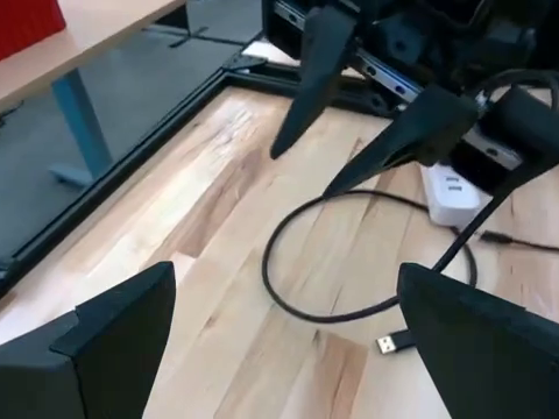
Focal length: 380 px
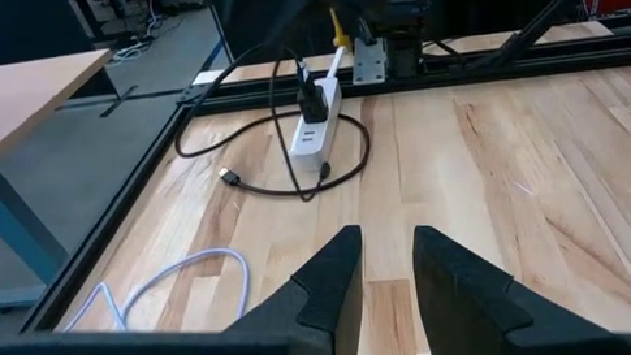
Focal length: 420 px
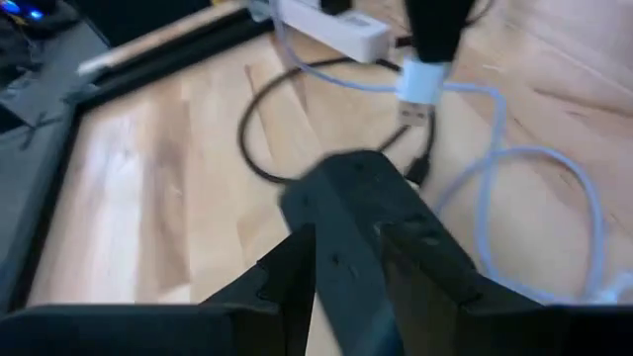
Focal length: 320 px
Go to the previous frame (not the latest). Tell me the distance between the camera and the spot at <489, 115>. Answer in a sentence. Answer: The camera is separated from the spot at <489, 115> by 55.2 cm.
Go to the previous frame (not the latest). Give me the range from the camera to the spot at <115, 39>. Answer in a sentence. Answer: The distance between the lens and the spot at <115, 39> is 382.2 cm.
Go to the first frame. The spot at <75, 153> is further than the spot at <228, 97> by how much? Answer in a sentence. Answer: The depth of the spot at <75, 153> minus the depth of the spot at <228, 97> comes out to 126.9 cm.
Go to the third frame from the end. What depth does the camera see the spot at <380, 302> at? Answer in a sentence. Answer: Measured from the camera, the spot at <380, 302> is 35.7 cm away.
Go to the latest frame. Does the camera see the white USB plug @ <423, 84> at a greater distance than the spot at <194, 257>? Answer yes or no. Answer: no
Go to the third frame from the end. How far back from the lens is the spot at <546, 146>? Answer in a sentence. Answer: The distance from the camera to the spot at <546, 146> is 18.4 cm.
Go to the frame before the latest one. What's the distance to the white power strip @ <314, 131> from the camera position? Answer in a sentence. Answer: The white power strip @ <314, 131> is at a depth of 54.7 cm.
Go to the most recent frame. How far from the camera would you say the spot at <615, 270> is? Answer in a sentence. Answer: From the look of it, the spot at <615, 270> is 18.0 cm from the camera.
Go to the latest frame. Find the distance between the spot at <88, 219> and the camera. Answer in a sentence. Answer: The spot at <88, 219> is at a depth of 32.1 cm.
